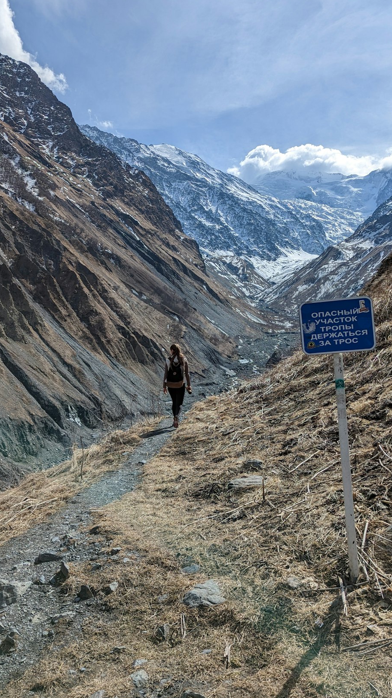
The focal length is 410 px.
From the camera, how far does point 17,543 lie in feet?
16.4

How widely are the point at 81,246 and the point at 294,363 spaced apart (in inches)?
1673

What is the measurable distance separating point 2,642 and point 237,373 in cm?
4312

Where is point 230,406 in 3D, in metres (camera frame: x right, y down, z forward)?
(0.80, 1.34, 9.55)

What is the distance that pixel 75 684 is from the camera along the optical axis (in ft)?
9.51

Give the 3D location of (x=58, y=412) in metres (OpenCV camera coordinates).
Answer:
(-8.35, 3.88, 24.89)

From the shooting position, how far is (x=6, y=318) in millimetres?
26702

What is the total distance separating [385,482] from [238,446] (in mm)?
2873

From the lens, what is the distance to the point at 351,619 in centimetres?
301

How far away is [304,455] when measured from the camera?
556 cm

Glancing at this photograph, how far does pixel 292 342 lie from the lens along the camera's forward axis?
71.0 m

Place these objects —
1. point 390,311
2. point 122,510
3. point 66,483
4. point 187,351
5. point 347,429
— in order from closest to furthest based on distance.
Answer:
1. point 347,429
2. point 122,510
3. point 66,483
4. point 390,311
5. point 187,351

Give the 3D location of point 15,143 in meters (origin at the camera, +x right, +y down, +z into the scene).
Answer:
(-25.55, -29.00, 57.88)

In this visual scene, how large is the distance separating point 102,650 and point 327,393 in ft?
17.5

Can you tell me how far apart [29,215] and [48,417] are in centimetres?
2446

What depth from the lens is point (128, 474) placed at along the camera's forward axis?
7239mm

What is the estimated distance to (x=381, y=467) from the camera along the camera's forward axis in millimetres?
4467

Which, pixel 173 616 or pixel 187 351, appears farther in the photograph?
pixel 187 351

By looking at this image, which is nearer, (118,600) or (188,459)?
(118,600)

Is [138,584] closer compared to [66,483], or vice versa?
[138,584]

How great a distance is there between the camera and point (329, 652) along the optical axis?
281 cm

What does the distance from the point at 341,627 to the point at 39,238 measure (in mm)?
40749

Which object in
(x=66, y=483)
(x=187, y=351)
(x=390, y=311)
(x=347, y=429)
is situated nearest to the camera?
(x=347, y=429)
